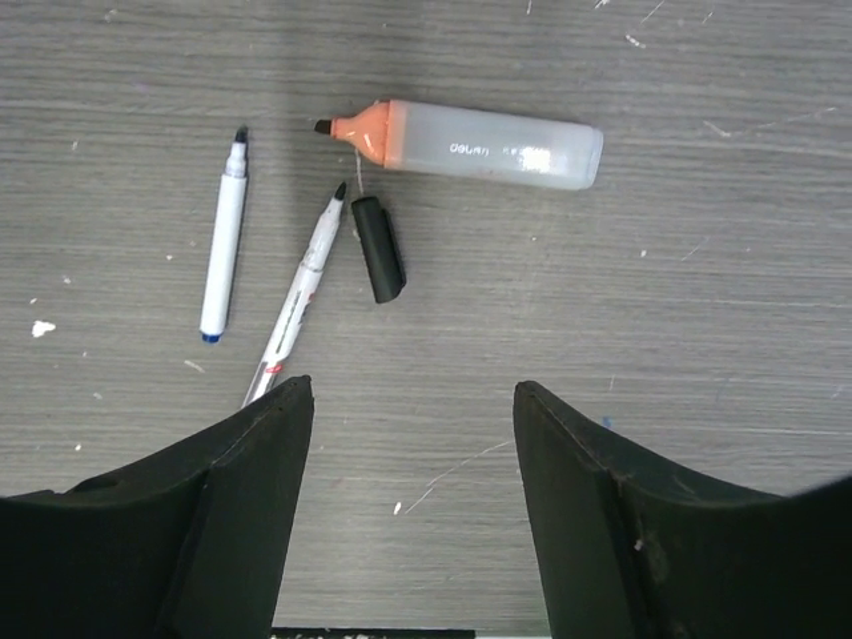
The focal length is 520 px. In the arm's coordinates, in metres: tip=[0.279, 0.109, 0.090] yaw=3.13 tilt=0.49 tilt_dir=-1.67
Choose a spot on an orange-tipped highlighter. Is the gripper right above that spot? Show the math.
Orange-tipped highlighter: at (404, 136)
Going straight down, the gripper lands at: (405, 296)
Error right in the image ~ -0.001 m
Error up in the image ~ 0.065 m
Image right, in the arm's axes = (cos(yaw), sin(yaw)) = (cos(3.13), sin(3.13)) = (-1.000, 0.012)
Image up, in the arm's axes = (-sin(yaw), cos(yaw)) = (-0.012, -1.000)
Move = error right * image right + error up * image up = -0.001 * (-1.000, 0.012) + 0.065 * (-0.012, -1.000) = (0.000, -0.065) m
Target = tip + move = (0.279, 0.109) + (0.000, -0.065) = (0.279, 0.044) m
Distance to move = sqrt(0.000**2 + (-0.065)**2) = 0.065 m
Lined up (within 0.02 m)? 0.065 >= 0.02, so no
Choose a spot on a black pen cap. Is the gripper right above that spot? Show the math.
Black pen cap: at (380, 246)
Going straight down, the gripper lands at: (405, 296)
Error right in the image ~ -0.010 m
Error up in the image ~ 0.024 m
Image right, in the arm's axes = (cos(yaw), sin(yaw)) = (cos(3.13), sin(3.13)) = (-1.000, 0.012)
Image up, in the arm's axes = (-sin(yaw), cos(yaw)) = (-0.012, -1.000)
Move = error right * image right + error up * image up = -0.010 * (-1.000, 0.012) + 0.024 * (-0.012, -1.000) = (0.010, -0.024) m
Target = tip + move = (0.279, 0.109) + (0.010, -0.024) = (0.289, 0.085) m
Distance to move = sqrt(0.010**2 + (-0.024)**2) = 0.026 m
Lined up (within 0.02 m)? 0.026 >= 0.02, so no
